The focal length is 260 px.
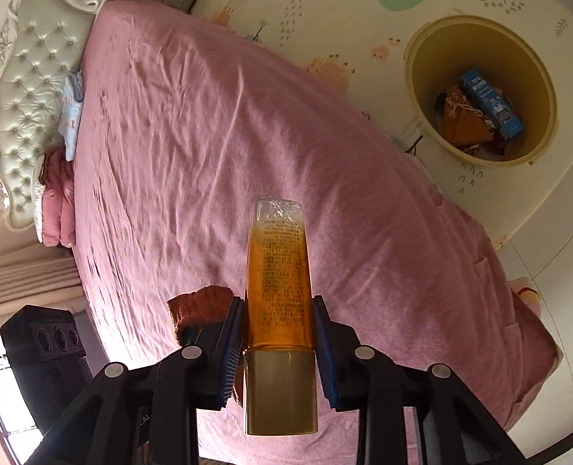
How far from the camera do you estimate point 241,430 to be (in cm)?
34.3

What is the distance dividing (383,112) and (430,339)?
643 mm

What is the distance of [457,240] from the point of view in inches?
8.50

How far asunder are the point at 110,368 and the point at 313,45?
3.070ft

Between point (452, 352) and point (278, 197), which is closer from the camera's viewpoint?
point (452, 352)

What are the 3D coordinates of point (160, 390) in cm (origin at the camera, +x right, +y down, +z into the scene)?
(-3.6, 4.6, 5.8)

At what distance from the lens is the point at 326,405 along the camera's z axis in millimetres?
214

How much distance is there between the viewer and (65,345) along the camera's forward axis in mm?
121

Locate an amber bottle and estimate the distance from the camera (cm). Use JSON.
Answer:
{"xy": [280, 276], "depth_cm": 11.7}

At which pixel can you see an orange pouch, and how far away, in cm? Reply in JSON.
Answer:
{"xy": [464, 124], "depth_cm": 45.4}

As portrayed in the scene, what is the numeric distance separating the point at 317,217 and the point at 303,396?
5.70 inches

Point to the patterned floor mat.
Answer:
(320, 5)

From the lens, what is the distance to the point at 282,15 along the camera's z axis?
741 millimetres

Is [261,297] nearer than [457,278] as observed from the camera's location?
Yes

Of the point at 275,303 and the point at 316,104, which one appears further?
the point at 316,104

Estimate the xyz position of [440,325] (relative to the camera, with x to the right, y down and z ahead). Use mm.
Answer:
(112, 66, 156)

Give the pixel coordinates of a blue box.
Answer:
(494, 103)

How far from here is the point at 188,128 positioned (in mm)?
318

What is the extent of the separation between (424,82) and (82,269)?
7.133 ft

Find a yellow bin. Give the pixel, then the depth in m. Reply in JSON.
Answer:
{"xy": [417, 65], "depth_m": 0.357}

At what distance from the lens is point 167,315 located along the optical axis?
0.429 meters

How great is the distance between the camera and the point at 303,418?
0.085 metres
